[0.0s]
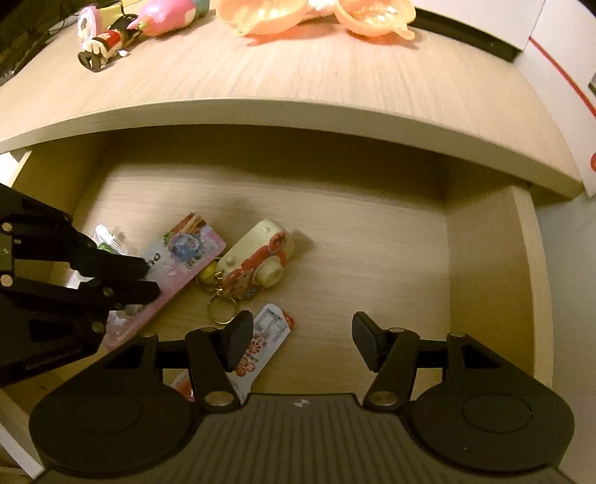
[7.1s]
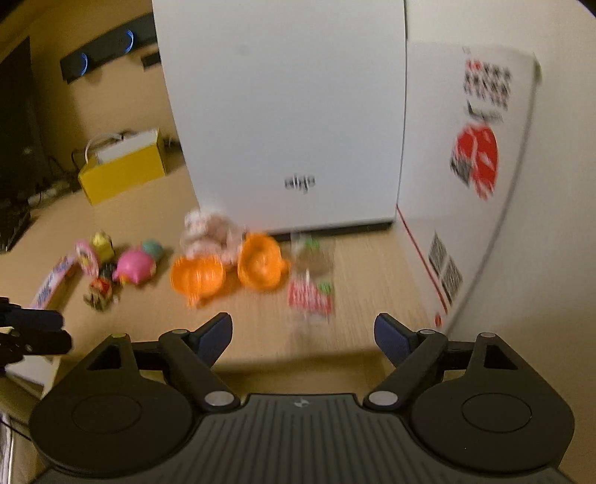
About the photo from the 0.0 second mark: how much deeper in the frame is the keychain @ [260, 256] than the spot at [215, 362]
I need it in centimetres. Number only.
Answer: 13
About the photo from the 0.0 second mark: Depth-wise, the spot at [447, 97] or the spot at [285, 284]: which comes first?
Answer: spot at [447, 97]
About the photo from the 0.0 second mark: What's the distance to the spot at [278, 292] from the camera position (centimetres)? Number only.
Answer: 22
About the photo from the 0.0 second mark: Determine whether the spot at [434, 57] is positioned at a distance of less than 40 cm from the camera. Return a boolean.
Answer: true
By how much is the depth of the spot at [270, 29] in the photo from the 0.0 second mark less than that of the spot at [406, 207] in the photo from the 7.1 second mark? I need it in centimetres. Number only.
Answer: 7
